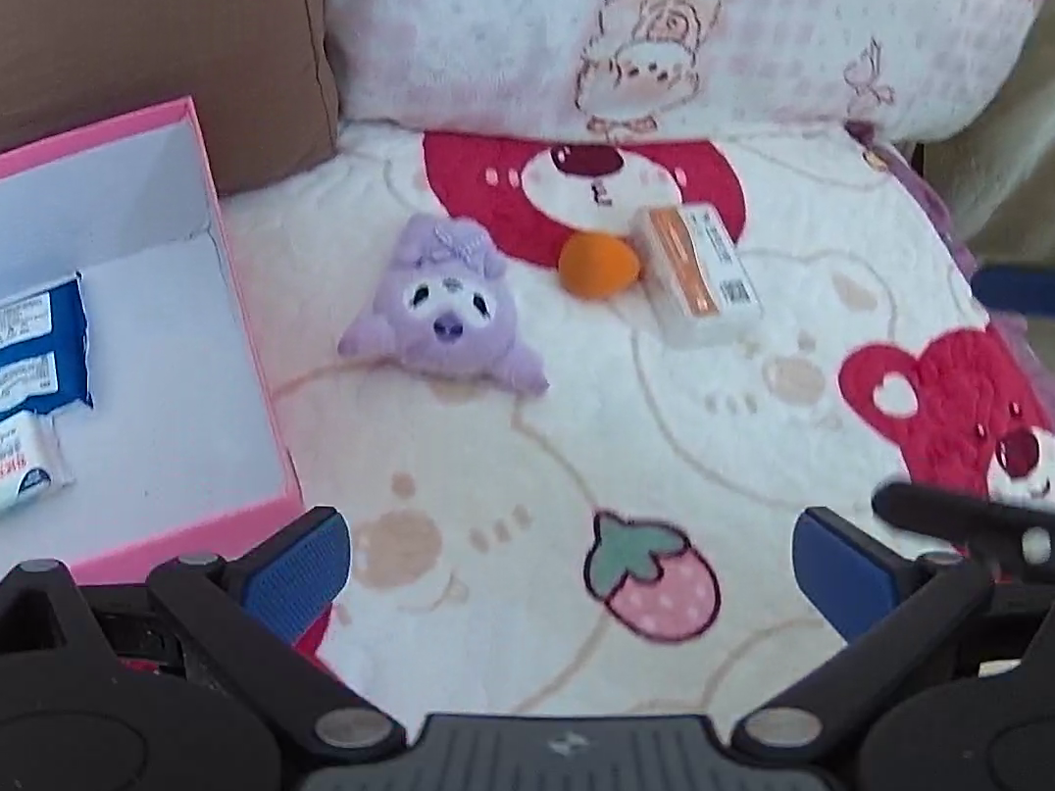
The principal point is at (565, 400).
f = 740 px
Q1. What would the coordinates of the purple plush be in the camera's reference frame (x right, y down, z forward), in centimeters?
A1. (-6.0, -1.5, 37.1)

Q2. What is the camera-relative position of the blue packet, in centimeters, with the axes x right, y down, z forward?
A2. (-29.3, 0.2, 30.5)

Q3. Suppose the camera sits at the origin with axes x right, y down, z forward. Where, in centimeters, is the orange egg-shaped sponge?
A3. (2.1, -4.8, 41.7)

